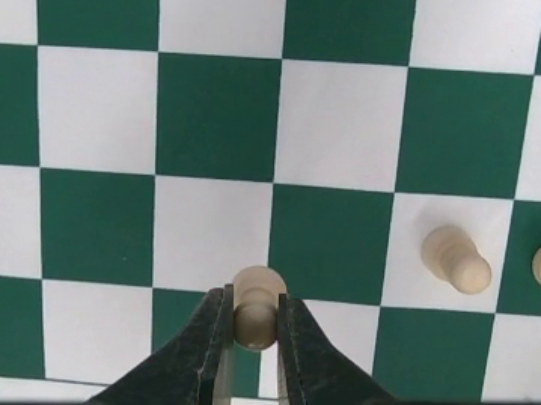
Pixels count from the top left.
Q: Looking at this photo, is point x=204, y=374 farther from the camera than point x=250, y=240?
A: Yes
B: No
A: B
Q: What is the Euclidean distance between point x=198, y=145 and point x=119, y=318?
A: 11 cm
B: 17 cm
C: 6 cm
D: 29 cm
A: C
Q: So how far away from us is point x=119, y=318 in this picture?
A: 19 cm
B: 6 cm
C: 11 cm
D: 34 cm
A: A
Q: What depth does the camera see point x=198, y=145 at?
A: 11 cm
B: 18 cm
A: B
Q: please estimate depth for point x=145, y=188
A: 5 cm
B: 12 cm
C: 8 cm
D: 18 cm
A: D
Q: For this image, determine the depth of point x=452, y=348.
A: 85 cm
B: 40 cm
C: 19 cm
D: 9 cm
A: C
Q: Depth reading at point x=427, y=321?
A: 80 cm
B: 39 cm
C: 9 cm
D: 19 cm
A: D
